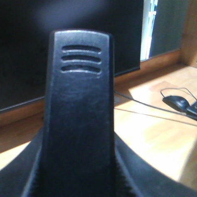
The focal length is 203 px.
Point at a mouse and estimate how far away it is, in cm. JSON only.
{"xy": [176, 103], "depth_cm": 78.1}
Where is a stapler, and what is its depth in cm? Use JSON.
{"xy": [78, 114], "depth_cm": 9.4}
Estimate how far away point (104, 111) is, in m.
0.096
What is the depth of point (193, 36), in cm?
107.7
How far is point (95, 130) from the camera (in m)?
0.093
